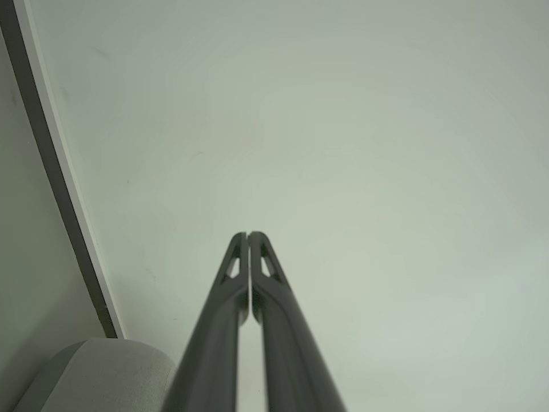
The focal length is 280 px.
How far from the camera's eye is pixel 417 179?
689 mm

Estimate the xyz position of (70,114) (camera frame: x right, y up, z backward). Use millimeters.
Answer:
(-445, 203, -562)

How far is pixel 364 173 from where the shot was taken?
26.57 inches

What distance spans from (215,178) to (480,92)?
1.921 feet

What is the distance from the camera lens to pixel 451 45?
56.9 centimetres

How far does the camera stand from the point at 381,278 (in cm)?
81.5

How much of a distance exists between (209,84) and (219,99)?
0.035m

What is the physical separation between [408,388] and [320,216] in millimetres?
854

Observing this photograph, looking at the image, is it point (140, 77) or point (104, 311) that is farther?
point (104, 311)

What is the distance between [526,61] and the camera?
1.932 ft

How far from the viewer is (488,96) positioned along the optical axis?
24.24 inches

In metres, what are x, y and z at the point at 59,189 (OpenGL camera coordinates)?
(-0.531, 0.042, -0.631)

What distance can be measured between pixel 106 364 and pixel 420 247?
2.727 feet

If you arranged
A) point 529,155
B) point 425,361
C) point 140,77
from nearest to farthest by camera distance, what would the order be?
1. point 140,77
2. point 529,155
3. point 425,361

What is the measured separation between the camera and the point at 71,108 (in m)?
0.557

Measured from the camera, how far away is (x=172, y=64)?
1.776 feet

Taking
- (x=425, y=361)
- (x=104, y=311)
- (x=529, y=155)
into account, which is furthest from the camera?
(x=425, y=361)

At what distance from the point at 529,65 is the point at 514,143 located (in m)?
0.160

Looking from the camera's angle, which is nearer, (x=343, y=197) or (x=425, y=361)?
(x=343, y=197)

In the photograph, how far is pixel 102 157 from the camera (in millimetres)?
609

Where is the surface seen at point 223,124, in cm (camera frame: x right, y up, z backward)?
(-10.9, 17.6, -60.0)

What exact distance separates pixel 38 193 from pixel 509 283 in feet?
4.211

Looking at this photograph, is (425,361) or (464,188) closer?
(464,188)
